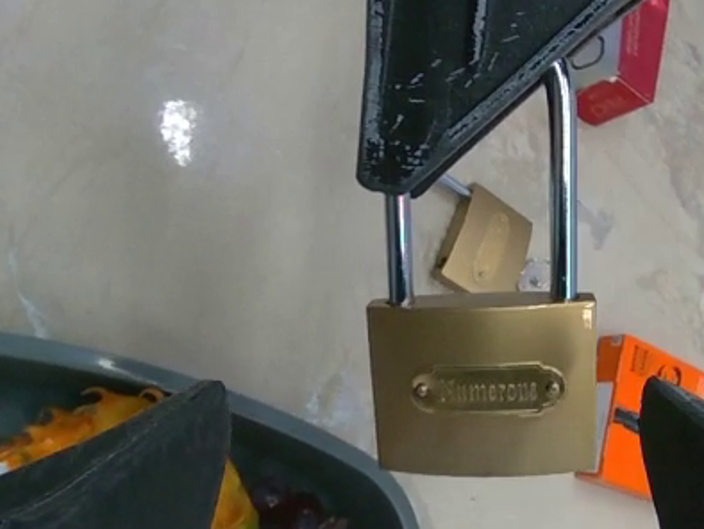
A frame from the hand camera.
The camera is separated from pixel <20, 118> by 33.6 centimeters.
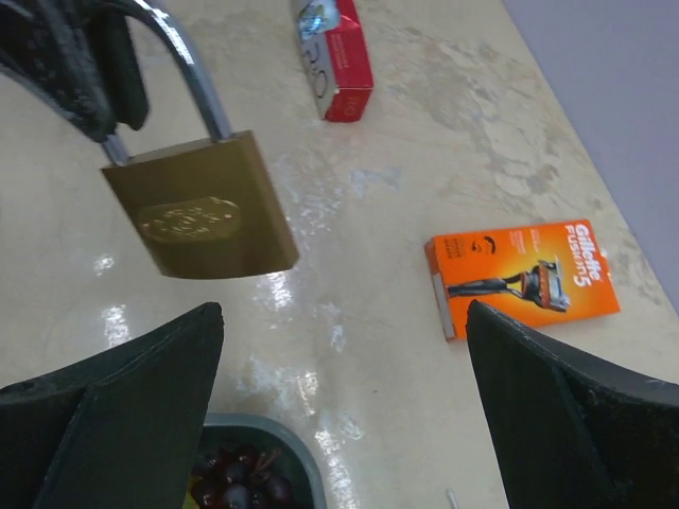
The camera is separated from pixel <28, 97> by 39.7 centimeters.
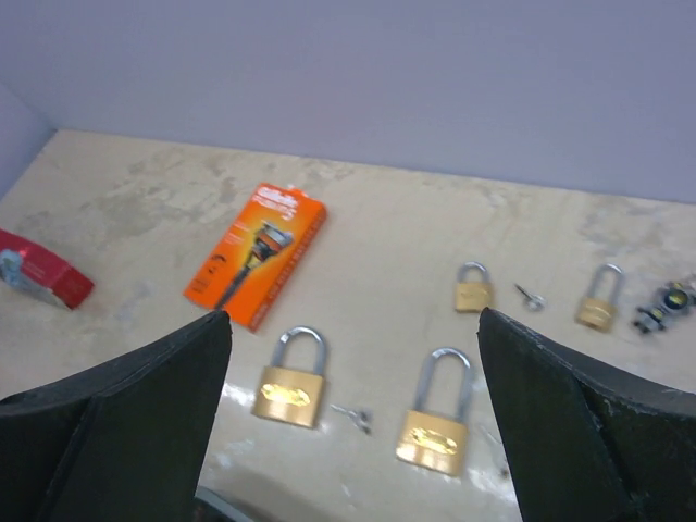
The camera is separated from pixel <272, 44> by 45.4 centimeters.
